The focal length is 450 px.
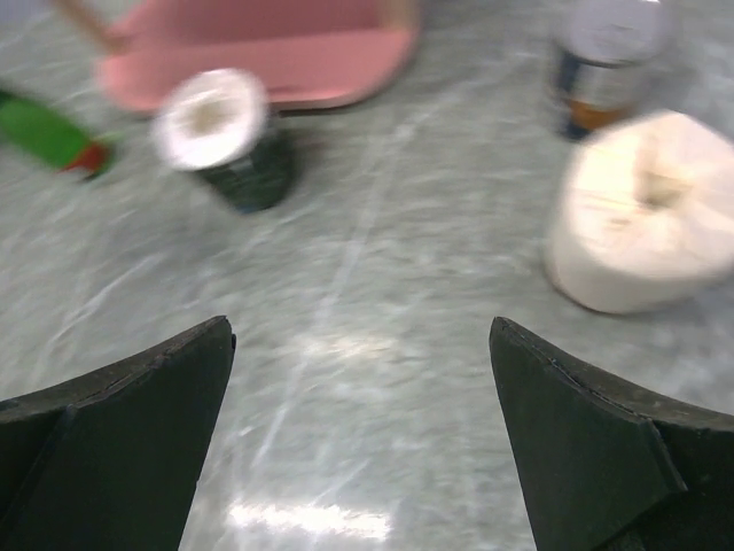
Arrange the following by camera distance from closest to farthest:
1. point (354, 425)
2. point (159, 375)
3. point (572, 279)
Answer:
point (159, 375) → point (572, 279) → point (354, 425)

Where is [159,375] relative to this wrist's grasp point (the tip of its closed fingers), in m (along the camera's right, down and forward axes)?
(-0.043, 0.004, -0.050)

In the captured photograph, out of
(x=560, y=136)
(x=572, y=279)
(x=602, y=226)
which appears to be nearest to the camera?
(x=602, y=226)

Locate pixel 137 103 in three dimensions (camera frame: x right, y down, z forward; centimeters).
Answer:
(-28.3, -20.0, 52.7)

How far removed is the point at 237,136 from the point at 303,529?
33.9cm

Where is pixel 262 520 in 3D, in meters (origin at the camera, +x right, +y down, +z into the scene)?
(-0.100, 0.216, 0.390)

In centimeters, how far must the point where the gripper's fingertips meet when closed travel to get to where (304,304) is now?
29.4

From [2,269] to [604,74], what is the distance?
2.212 ft

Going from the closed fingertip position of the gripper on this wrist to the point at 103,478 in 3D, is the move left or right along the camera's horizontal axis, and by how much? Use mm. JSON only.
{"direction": "left", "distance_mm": 43}

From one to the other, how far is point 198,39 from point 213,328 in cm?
52.1

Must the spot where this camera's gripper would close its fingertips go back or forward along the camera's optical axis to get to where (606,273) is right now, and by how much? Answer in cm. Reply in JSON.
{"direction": "forward", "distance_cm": 13.6}

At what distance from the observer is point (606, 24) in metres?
0.325

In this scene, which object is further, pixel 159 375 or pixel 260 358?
pixel 260 358

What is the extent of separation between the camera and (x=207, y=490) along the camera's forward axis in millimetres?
409

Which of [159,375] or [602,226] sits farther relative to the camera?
[602,226]

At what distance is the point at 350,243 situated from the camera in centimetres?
44.3

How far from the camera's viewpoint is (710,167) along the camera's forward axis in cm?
27.6

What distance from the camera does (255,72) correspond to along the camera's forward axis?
0.497m

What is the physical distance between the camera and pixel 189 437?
0.378ft

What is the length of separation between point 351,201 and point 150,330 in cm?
24.9

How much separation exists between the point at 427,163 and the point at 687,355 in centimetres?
27.7

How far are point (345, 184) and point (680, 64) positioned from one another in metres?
0.335

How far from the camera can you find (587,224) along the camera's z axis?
0.285m

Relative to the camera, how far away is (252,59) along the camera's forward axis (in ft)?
1.652

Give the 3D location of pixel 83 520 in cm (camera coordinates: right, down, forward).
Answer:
(-5.0, 4.2, 7.6)

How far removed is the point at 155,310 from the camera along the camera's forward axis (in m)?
0.475
